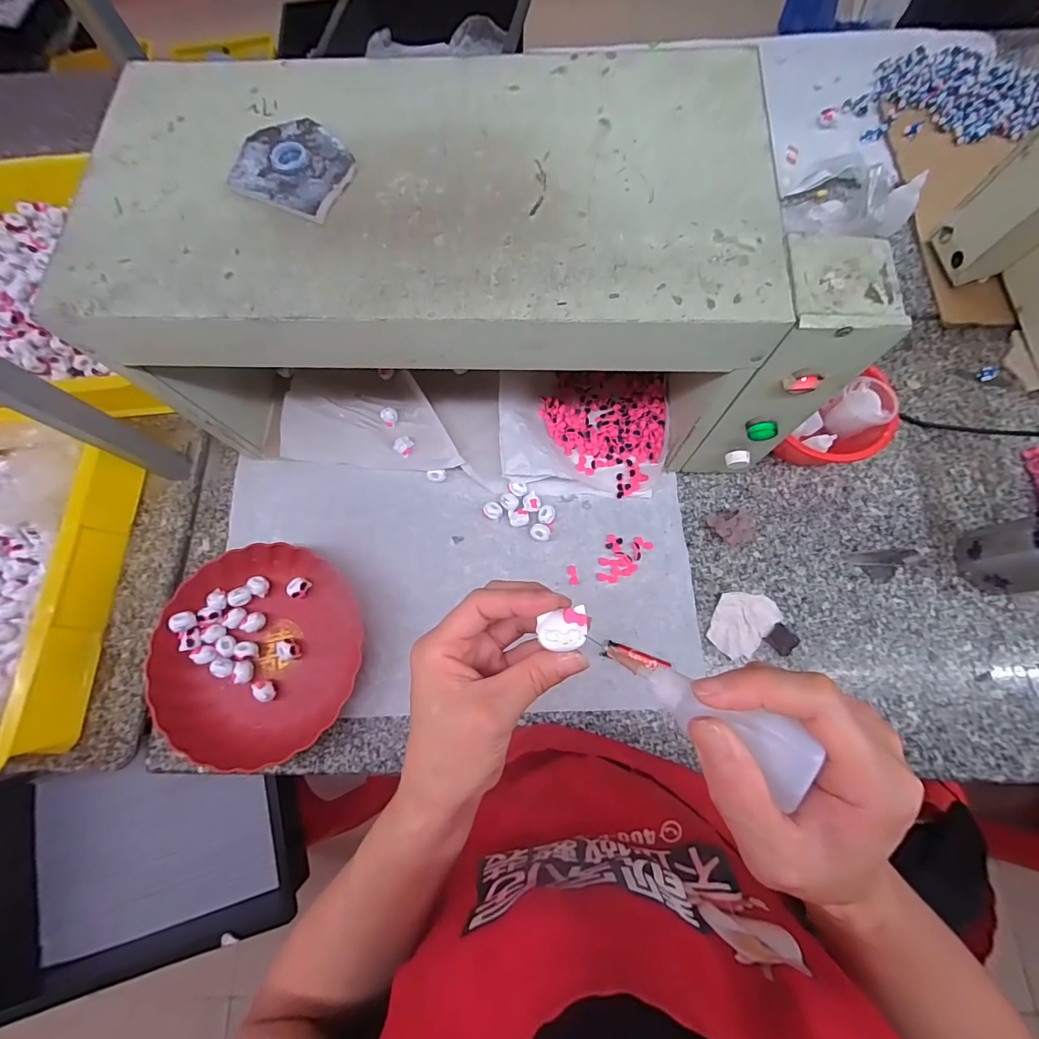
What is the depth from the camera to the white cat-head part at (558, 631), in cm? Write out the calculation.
Edge pixels: (535, 628), (588, 628)
Physical size across the view ≈ 2.7 cm
Size in the image = 588 - 535 = 53 px
Focal length ≈ 450 px
Depth = focal length * physical size / size in the image = 450 * 2.7 / 53 = 22.9 cm
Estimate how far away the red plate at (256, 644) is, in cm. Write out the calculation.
Edge pixels: (253, 543), (252, 774)
Physical size across the view ≈ 27.5 cm
Size in the image = sqrt((253 - 252)^2 + (774 - 543)^2) = 231 px
Depth = focal length * physical size / size in the image = 450 * 27.5 / 231 = 53.6 cm
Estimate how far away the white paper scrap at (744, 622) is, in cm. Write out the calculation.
Edge pixels: (765, 595), (718, 650)
Physical size across the view ≈ 8.7 cm
Size in the image = sqrt((765 - 718)^2 + (650 - 595)^2) = 72 px
Depth = focal length * physical size / size in the image = 450 * 8.7 / 72 = 54.4 cm
